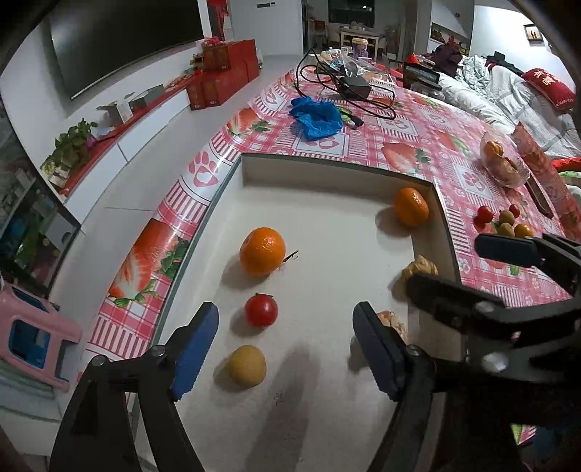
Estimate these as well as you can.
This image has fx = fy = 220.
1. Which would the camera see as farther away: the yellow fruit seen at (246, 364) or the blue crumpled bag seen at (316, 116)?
The blue crumpled bag
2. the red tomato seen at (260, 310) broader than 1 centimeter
Yes
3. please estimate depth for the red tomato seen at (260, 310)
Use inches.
5.4 inches
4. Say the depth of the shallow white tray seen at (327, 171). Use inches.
8.3 inches
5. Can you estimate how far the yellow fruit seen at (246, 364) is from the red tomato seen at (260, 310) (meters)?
0.036 meters
